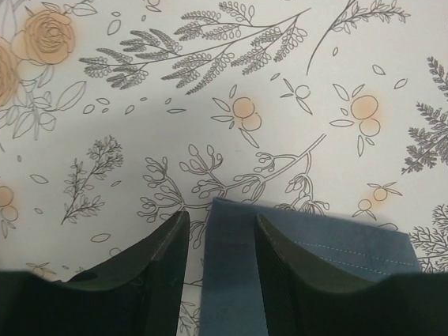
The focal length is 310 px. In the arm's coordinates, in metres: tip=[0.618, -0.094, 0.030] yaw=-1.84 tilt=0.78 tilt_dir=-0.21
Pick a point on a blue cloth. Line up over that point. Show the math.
Blue cloth: at (369, 252)
Going straight down, the gripper lands at: (220, 215)
Error right in the picture ≈ 0.074 m
Error up in the picture ≈ -0.017 m
Picture right, in the arm's axes = (cos(yaw), sin(yaw)) = (cos(-1.84), sin(-1.84)) = (-0.266, -0.964)
Picture up, in the arm's axes = (-sin(yaw), cos(yaw)) = (0.964, -0.266)
Move = error right × picture right + error up × picture up = 0.074 × (-0.266, -0.964) + (-0.017) × (0.964, -0.266) = (-0.036, -0.067) m
Target = tip + move = (0.618, -0.094) + (-0.036, -0.067) = (0.582, -0.161) m
Distance to move = √((-0.036)² + (-0.067)²) = 0.076 m
Lined up before the move (within 0.02 m)? 0.076 ≥ 0.02, so no
